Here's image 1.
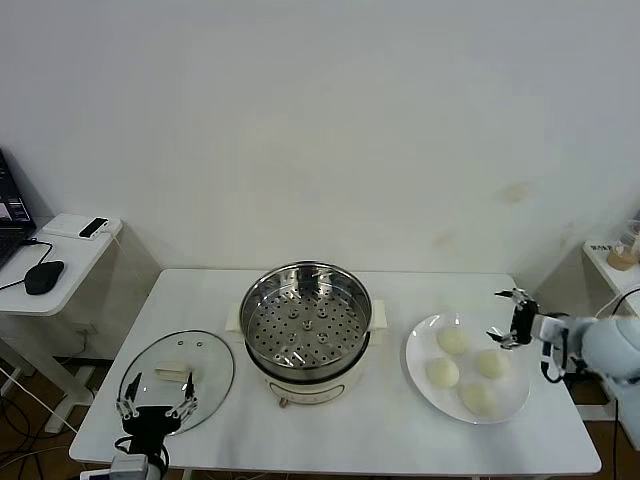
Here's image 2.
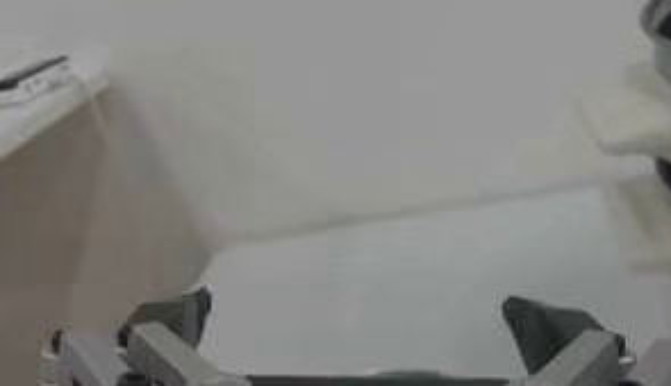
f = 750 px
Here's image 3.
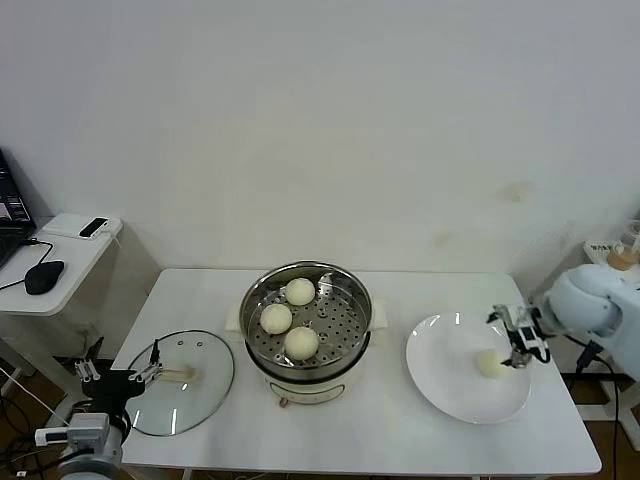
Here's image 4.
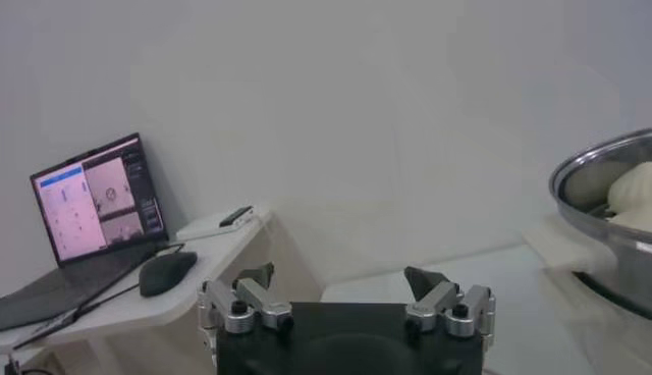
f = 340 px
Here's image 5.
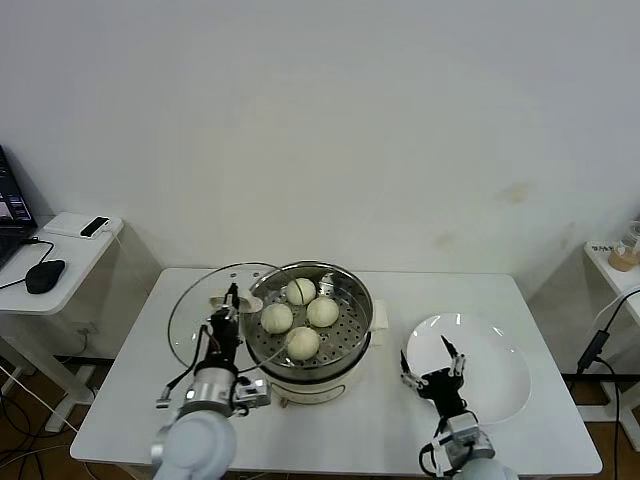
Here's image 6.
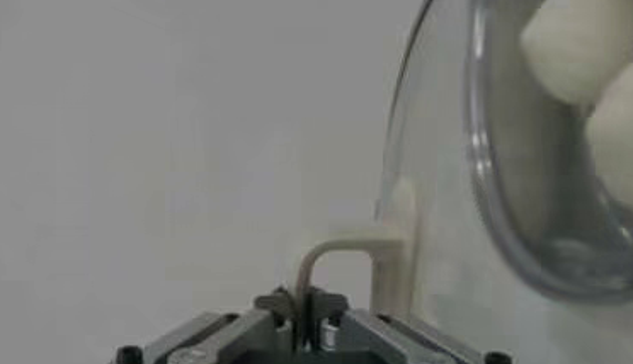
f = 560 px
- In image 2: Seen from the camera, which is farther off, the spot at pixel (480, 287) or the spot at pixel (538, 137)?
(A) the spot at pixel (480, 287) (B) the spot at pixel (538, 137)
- (B)
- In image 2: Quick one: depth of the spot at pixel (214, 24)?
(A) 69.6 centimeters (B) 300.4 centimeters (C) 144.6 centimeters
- (A)
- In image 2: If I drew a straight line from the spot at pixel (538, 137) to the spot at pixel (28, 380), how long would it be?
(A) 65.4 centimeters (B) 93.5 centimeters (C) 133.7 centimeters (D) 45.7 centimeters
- (A)
